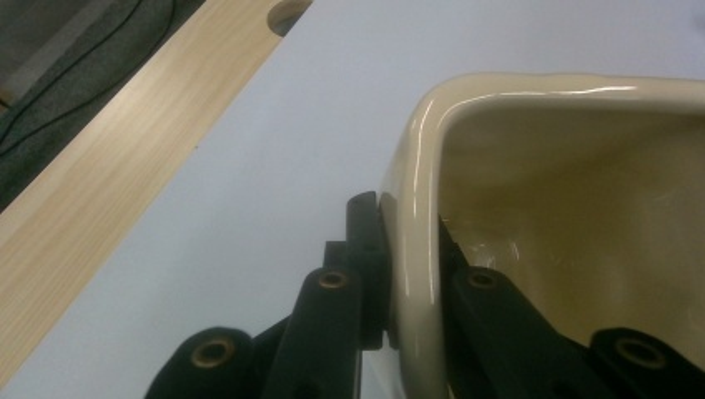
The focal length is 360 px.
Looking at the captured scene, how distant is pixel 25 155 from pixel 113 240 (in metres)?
1.10

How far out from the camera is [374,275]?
0.259 feet

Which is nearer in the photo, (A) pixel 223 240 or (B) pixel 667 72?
(A) pixel 223 240

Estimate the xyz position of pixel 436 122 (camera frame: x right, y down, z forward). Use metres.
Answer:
(0.019, -0.018, 0.083)

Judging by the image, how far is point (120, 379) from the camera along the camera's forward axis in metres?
0.18

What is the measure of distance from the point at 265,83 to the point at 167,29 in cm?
120.0

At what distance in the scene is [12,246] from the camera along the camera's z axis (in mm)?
233

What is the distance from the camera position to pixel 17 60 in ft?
3.75

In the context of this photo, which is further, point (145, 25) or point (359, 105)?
point (145, 25)

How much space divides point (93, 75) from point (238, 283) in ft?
4.15

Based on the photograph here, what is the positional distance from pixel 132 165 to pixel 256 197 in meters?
0.11

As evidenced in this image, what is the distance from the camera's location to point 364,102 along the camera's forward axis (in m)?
0.25

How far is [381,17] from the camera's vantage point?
282 mm

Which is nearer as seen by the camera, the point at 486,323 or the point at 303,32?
the point at 486,323

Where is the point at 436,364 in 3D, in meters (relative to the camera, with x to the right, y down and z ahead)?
(0.016, 0.032, 0.070)

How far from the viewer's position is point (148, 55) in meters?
1.15

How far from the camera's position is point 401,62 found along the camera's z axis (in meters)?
0.26

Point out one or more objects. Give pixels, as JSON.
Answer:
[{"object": "glossy cup wall", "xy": [582, 208]}]
